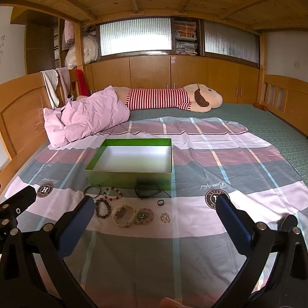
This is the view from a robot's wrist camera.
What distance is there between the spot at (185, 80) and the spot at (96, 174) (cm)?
125.4

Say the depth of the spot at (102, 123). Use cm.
81.4

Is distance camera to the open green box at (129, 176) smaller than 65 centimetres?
yes

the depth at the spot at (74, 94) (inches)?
43.8

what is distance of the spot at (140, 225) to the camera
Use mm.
346

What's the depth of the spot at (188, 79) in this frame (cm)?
127.9

